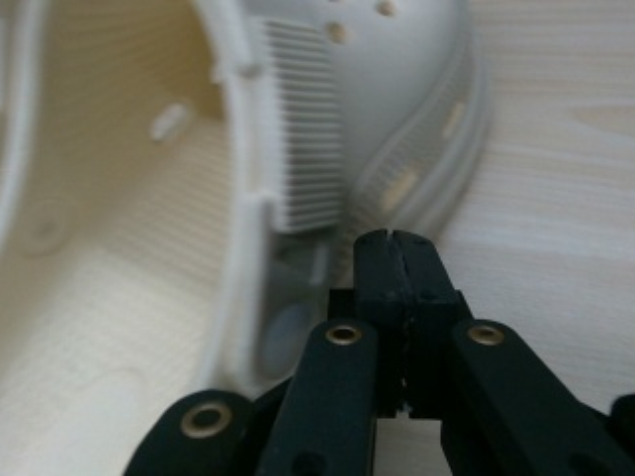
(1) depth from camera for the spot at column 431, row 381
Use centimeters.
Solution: The camera is 7.7 centimetres from the spot at column 431, row 381.
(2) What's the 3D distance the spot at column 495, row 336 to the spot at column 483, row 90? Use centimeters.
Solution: Just about 12.9 centimetres.
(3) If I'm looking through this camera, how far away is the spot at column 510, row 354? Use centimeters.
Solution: The spot at column 510, row 354 sits about 6.3 centimetres away.
